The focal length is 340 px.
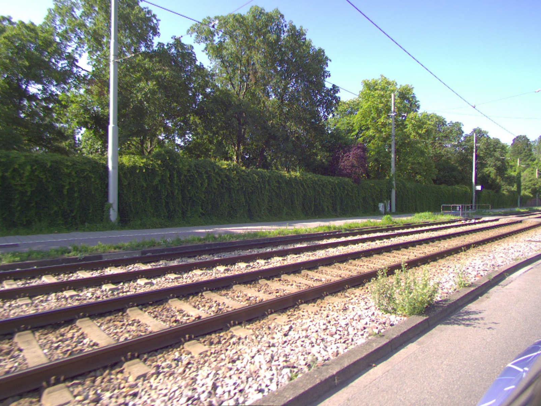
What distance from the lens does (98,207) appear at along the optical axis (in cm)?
1280

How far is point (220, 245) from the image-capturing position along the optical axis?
10.6 meters

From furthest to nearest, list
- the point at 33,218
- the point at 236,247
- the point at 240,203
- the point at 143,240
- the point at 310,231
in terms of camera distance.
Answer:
the point at 240,203, the point at 310,231, the point at 33,218, the point at 236,247, the point at 143,240

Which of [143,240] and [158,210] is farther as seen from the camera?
[158,210]

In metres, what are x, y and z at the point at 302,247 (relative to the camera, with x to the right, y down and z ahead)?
(0.94, 1.27, 9.98)

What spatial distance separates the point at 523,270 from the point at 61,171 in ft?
45.8

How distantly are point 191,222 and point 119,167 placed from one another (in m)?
3.85

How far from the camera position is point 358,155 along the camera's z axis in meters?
27.0

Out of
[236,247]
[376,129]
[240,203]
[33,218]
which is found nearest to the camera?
[236,247]

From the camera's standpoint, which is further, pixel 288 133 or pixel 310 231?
pixel 288 133

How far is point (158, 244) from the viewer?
962cm

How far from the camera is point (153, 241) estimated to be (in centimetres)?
973

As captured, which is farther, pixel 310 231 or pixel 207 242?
pixel 310 231

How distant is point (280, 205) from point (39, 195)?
12.5m

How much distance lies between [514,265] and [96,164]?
13458 mm

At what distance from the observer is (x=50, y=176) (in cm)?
1154

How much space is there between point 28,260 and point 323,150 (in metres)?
25.7

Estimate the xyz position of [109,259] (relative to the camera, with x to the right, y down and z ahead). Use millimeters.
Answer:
(-3922, 1318, 7924)

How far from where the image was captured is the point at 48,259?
7.18 m

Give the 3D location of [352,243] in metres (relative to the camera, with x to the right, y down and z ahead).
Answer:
(2.81, 1.34, 11.76)

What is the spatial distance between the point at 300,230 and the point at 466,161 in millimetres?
49719

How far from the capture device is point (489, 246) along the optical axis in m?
11.5

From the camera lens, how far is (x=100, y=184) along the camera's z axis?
12.9 metres
